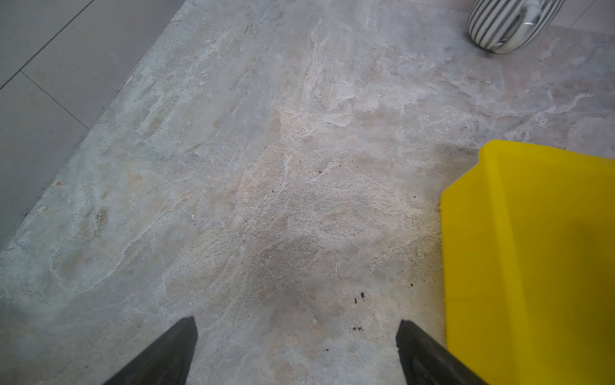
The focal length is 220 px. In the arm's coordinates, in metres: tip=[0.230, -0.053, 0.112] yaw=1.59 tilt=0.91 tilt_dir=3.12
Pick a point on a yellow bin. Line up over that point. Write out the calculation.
Yellow bin: pixel (535, 317)
Spot straight below the gripper: (297, 310)
Error right in the picture ≈ 0.208 m
Error up in the picture ≈ -0.006 m
Picture right, in the arm's axes = (cos(yaw), sin(yaw)) = (cos(1.59), sin(1.59)) = (-0.019, 1.000)
Picture up, in the arm's axes = (-sin(yaw), cos(yaw)) = (-1.000, -0.019)
Move = error right * picture right + error up * picture up = 0.208 * (-0.019, 1.000) + (-0.006) * (-1.000, -0.019) = (0.002, 0.208) m
Goal = tip + move = (0.230, -0.053) + (0.002, 0.208) = (0.232, 0.155) m
Distance to move = sqrt(0.002^2 + 0.208^2) = 0.208 m
Lined up before moving (within 0.02 m)? 0.208 >= 0.02, so no
